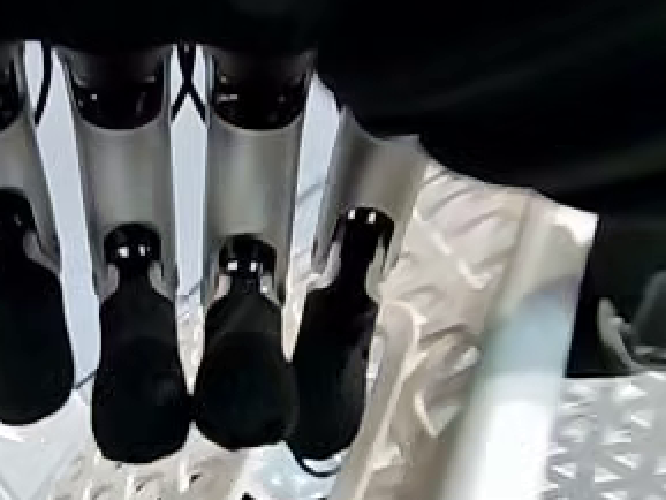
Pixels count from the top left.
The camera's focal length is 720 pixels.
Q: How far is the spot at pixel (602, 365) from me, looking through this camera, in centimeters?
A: 11.9 centimeters
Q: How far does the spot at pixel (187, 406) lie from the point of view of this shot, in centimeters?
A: 11.2 centimeters
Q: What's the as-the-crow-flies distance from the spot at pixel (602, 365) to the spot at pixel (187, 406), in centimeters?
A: 6.5 centimeters
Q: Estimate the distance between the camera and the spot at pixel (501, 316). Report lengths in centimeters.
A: 11.2 centimeters
